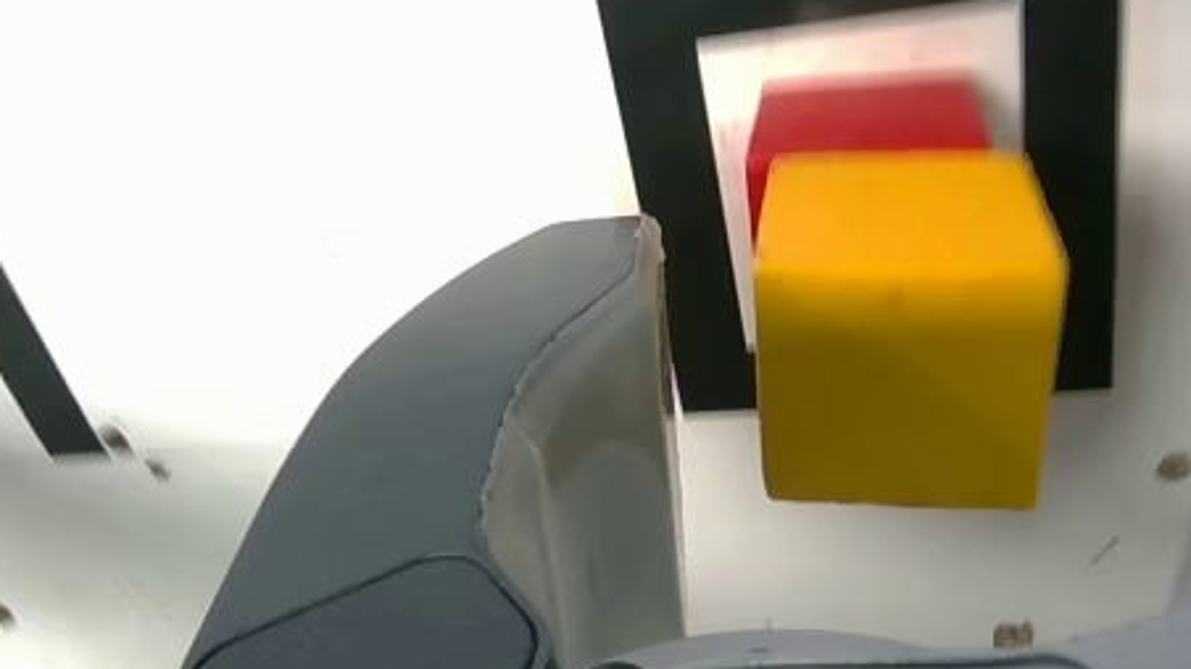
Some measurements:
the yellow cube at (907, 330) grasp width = 4.1 centimeters
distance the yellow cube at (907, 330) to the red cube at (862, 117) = 5.8 centimeters
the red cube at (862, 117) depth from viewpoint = 18.5 centimeters
